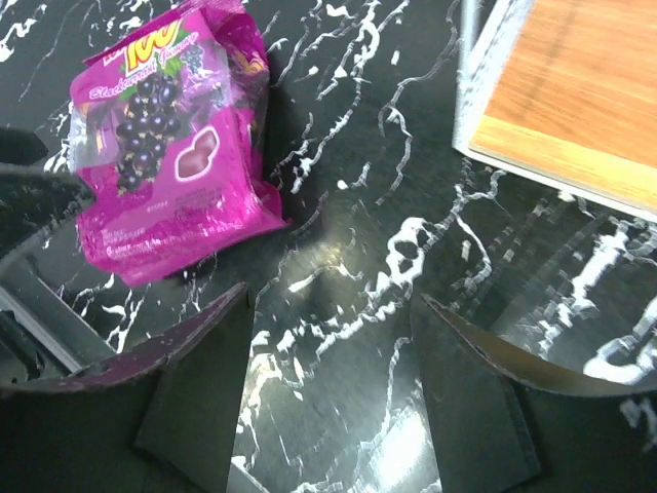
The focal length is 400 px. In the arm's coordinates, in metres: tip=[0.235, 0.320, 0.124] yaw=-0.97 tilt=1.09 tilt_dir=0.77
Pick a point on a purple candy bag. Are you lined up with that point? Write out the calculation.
Purple candy bag: at (167, 120)
Spot straight below the gripper: (382, 314)
Offset right in the image ≈ -0.121 m
Offset up in the image ≈ 0.119 m
Image right, in the arm's axes = (cos(yaw), sin(yaw)) = (cos(-0.97), sin(-0.97)) = (0.565, -0.825)
Image up, in the arm's axes = (-sin(yaw), cos(yaw)) = (0.825, 0.565)
Move = offset right × image right + offset up × image up = -0.121 × (0.565, -0.825) + 0.119 × (0.825, 0.565) = (0.030, 0.167) m
Goal = tip + move = (0.235, 0.320) + (0.030, 0.167) = (0.265, 0.487) m
Distance to move = √(0.030² + 0.167²) = 0.170 m
Lined up (within 0.02 m)? 0.170 ≥ 0.02, so no
